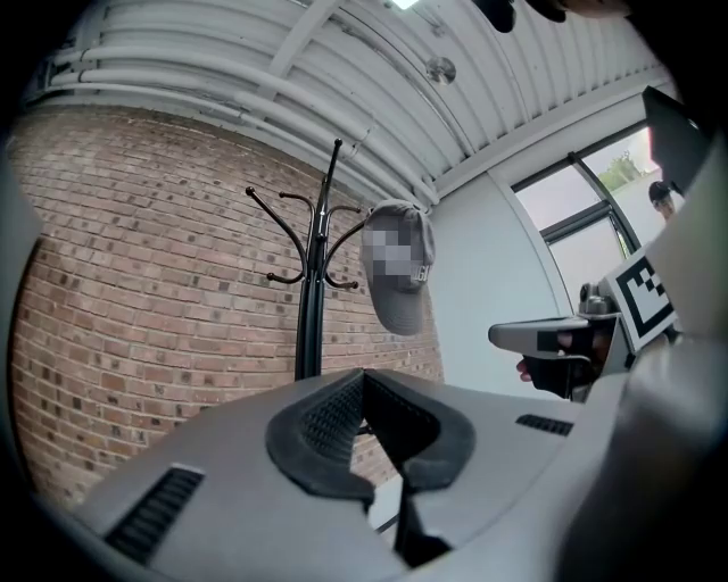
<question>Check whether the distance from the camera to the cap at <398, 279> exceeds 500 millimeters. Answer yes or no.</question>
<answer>no</answer>
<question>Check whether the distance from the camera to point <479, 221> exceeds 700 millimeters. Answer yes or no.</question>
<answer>yes</answer>
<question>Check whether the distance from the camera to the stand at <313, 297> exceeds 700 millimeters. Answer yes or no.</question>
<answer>no</answer>
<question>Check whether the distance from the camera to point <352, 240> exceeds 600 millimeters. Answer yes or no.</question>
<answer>yes</answer>
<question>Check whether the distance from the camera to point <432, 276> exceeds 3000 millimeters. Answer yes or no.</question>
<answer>no</answer>
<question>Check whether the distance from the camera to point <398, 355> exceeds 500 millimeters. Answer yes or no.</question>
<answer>yes</answer>
